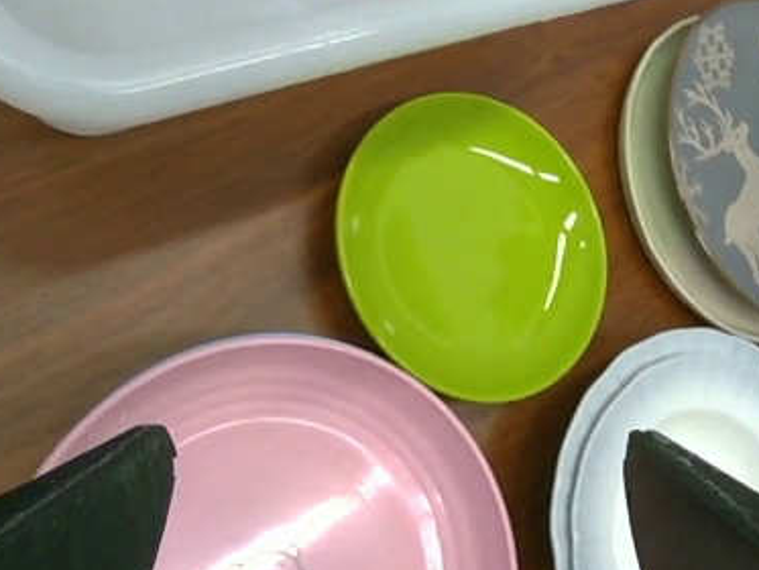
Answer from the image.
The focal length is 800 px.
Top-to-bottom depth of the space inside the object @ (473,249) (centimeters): 1.5
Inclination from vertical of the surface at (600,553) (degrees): 68
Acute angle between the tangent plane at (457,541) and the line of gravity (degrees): 64
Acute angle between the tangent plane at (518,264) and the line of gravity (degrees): 88
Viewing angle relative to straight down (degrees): 26
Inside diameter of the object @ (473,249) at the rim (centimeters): 13.8
